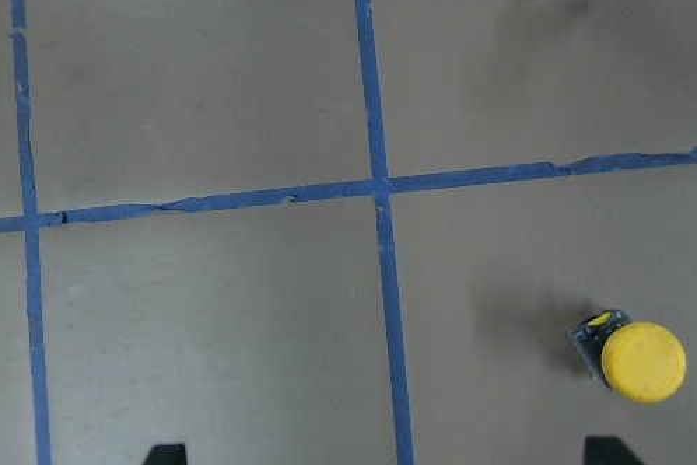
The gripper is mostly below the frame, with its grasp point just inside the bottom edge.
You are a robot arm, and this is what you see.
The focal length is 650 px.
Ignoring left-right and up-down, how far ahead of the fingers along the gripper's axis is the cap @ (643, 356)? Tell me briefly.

About 0.149 m, forward only.

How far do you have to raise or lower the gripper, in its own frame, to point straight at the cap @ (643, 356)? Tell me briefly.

You'd move 0.024 m down.

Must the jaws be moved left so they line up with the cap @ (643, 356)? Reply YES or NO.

NO

